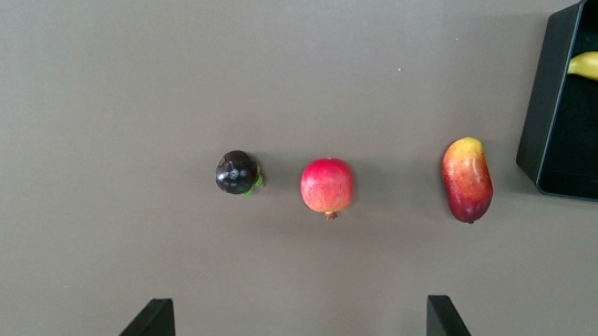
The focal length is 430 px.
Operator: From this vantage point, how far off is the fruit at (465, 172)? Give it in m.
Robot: The fruit at (465, 172) sits about 0.585 m away.
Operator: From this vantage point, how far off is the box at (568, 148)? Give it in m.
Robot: The box at (568, 148) sits about 0.620 m away.
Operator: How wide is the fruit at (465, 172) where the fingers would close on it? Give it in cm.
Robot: Probably around 6.1 cm.
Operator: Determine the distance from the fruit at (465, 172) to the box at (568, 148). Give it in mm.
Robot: Estimated: 169 mm.
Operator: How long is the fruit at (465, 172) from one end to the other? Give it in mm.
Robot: I'd guess 112 mm.
